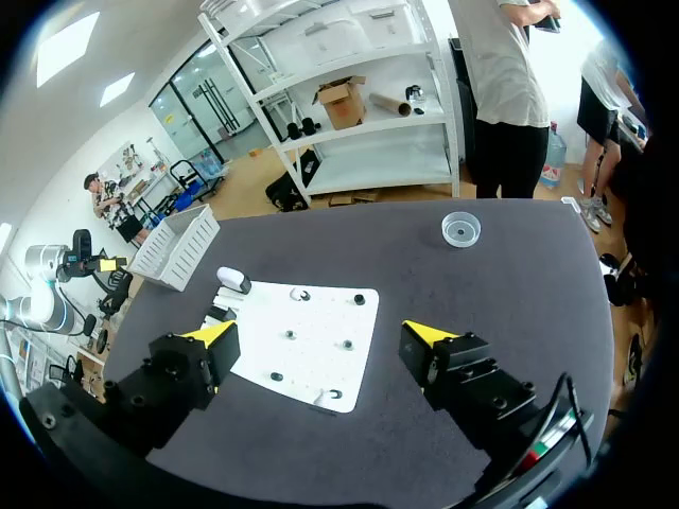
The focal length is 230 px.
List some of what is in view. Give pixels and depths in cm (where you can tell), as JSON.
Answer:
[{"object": "white earbud case", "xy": [234, 280], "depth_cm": 33.7}, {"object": "small clear round dish", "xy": [464, 228]}, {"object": "grey slatted box", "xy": [175, 244]}, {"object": "white board", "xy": [318, 312], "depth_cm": 29.6}]

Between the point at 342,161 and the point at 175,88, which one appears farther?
the point at 175,88

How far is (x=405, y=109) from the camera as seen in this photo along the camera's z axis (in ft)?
3.404

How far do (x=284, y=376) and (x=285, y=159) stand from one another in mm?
1508

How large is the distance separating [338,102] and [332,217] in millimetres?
984

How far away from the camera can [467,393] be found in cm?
4.9

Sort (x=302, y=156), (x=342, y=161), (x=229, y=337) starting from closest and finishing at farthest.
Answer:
1. (x=229, y=337)
2. (x=342, y=161)
3. (x=302, y=156)

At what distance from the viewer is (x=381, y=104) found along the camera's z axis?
1211mm

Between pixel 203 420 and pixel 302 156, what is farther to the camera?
pixel 302 156

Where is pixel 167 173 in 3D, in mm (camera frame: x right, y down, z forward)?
(-2991, -1395, 3265)

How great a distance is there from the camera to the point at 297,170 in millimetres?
1640

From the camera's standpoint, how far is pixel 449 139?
102.6cm

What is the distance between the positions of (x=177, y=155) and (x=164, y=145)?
365 millimetres

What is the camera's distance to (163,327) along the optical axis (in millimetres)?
402

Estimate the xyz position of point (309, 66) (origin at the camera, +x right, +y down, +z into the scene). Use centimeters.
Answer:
(-12.5, -130.8, 122.3)

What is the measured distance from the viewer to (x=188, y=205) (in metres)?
2.969

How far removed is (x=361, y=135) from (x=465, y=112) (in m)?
0.890

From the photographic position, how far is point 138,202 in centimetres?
273.6
